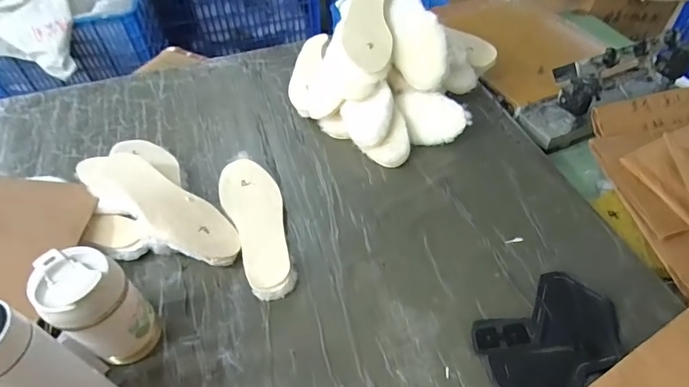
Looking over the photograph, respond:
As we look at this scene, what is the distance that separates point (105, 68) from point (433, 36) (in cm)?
127.2

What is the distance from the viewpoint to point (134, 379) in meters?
0.54

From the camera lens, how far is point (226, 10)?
2.01 metres

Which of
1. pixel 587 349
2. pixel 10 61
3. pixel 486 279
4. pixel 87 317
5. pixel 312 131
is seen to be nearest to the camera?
pixel 87 317

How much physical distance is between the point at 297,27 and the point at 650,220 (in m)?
1.90

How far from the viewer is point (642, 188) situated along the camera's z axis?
0.63 meters

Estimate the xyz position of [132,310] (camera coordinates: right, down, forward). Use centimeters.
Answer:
(-24.4, 13.6, 51.3)

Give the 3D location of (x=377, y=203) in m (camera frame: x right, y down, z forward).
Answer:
(0.056, 0.016, 0.697)

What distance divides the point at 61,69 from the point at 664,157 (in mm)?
1648

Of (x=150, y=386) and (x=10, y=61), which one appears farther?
(x=10, y=61)

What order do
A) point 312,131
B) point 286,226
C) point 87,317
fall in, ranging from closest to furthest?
point 87,317 → point 286,226 → point 312,131

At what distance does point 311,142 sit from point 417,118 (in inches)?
7.69

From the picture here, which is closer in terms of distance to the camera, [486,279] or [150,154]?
[486,279]

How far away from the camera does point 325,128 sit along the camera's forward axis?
800 mm

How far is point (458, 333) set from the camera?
54.4cm

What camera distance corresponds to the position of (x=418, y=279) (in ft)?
1.98

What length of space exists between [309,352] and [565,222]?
1.380ft

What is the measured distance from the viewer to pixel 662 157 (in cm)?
64.3

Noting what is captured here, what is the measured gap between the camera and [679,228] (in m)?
0.59

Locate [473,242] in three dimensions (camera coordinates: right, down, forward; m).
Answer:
(0.194, 0.073, 0.629)

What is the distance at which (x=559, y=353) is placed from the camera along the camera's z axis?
0.51 m

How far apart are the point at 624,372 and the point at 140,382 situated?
0.57m

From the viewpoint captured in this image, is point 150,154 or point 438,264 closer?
point 438,264
